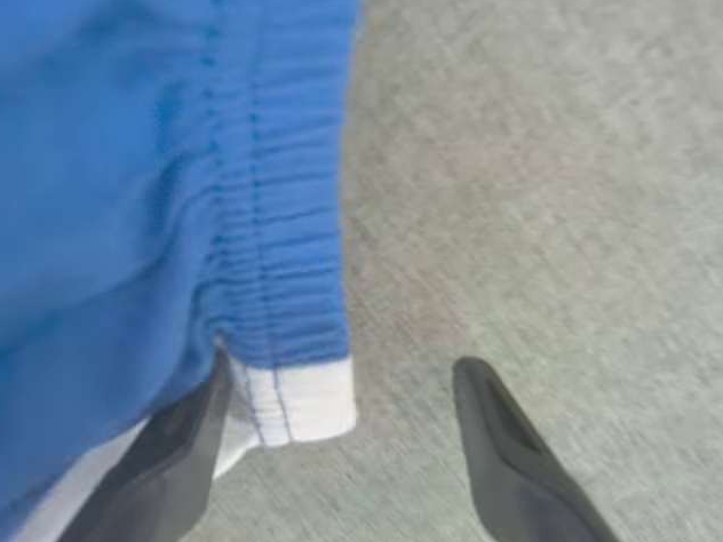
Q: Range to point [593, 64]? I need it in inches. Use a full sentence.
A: The depth of point [593, 64] is 5.1 in.
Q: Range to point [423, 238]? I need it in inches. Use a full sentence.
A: The depth of point [423, 238] is 5.0 in.
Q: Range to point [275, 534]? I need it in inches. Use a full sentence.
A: The depth of point [275, 534] is 5.2 in.
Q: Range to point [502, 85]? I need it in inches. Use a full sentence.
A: The depth of point [502, 85] is 4.9 in.
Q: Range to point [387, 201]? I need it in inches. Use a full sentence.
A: The depth of point [387, 201] is 4.9 in.
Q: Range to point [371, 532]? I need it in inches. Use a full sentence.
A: The depth of point [371, 532] is 5.4 in.
